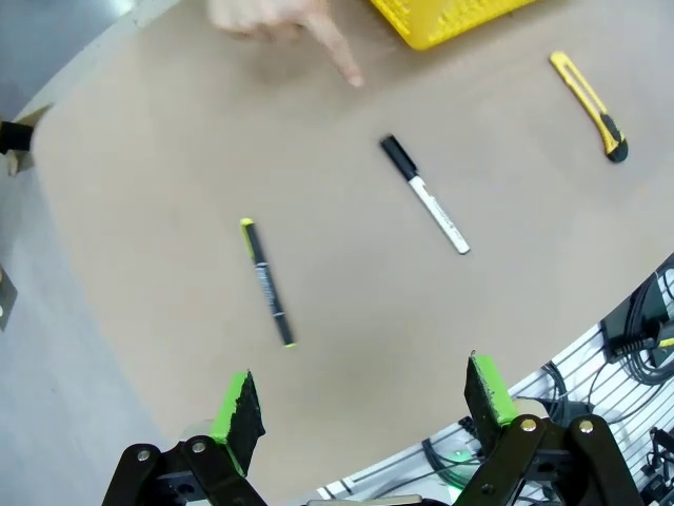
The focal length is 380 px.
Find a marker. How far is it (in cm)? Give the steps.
Location: (390, 142)
Opposite edges: (385, 137), (468, 251)
Size in the image = sqrt((468 - 385)^2 + (251 - 137)^2) = 141 px
Real size: about 13.7 cm
Depth = focal length * real size / size in the image = 380 * 13.7 / 141 = 36.9 cm
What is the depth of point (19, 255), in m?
1.361
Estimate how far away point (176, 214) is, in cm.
38.2
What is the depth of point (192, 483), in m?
0.089
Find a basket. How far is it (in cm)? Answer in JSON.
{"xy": [424, 21], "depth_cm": 28.6}
